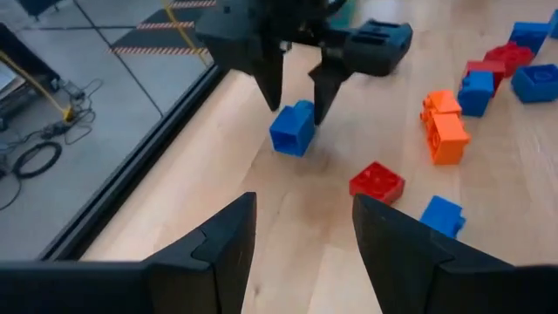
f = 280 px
* **jaws-to-small blue brick at x=475, y=92 translation:** right 6.8 inches, then up 1.0 inches, then forward 6.8 inches
* **jaws-to-blue block at x=535, y=78 translation:** right 9.3 inches, then up 1.5 inches, then forward 7.4 inches
